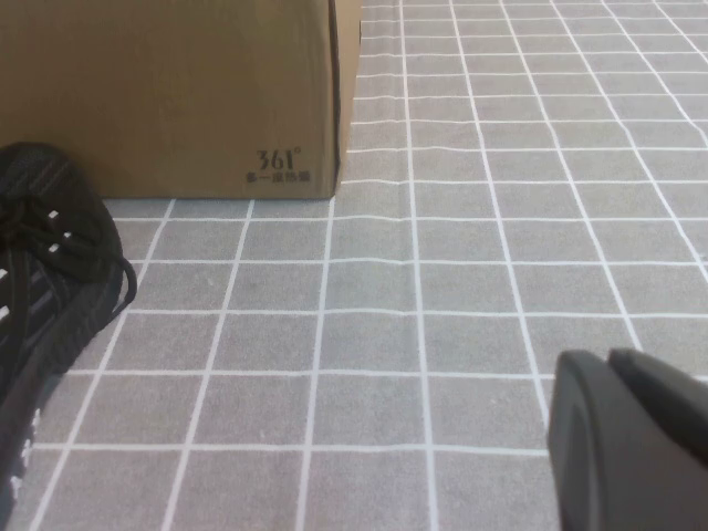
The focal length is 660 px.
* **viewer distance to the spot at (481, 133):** 45.3 centimetres.
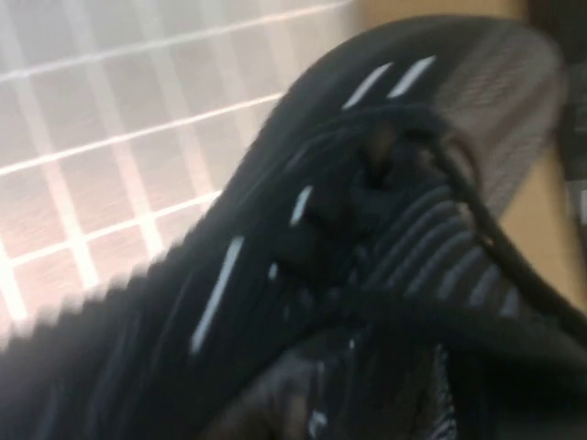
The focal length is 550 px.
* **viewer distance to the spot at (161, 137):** 33.5 centimetres.
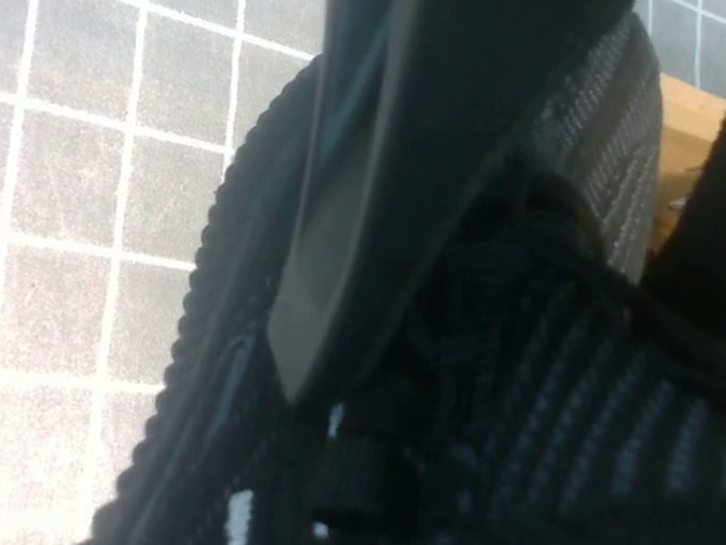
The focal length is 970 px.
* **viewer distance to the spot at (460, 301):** 10.1 centimetres.
